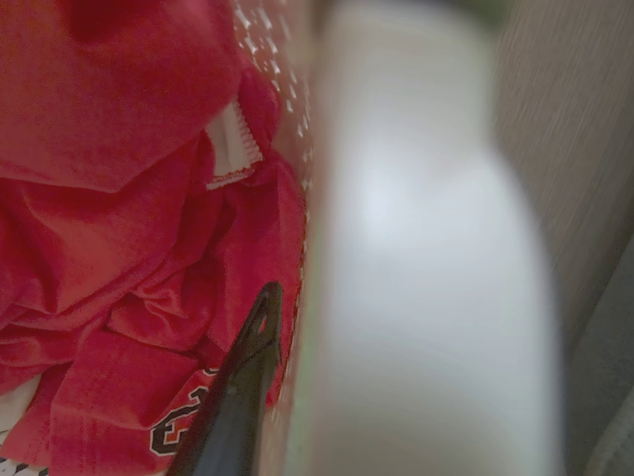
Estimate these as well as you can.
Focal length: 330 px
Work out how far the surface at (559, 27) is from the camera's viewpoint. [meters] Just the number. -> 0.224
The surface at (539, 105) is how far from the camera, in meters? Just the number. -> 0.237
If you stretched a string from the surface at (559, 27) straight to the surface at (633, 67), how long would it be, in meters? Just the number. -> 0.058
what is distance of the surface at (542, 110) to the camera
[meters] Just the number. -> 0.237
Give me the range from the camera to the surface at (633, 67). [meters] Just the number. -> 0.226
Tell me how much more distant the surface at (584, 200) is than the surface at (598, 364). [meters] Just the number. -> 0.052
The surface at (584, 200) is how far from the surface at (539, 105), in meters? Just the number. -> 0.078
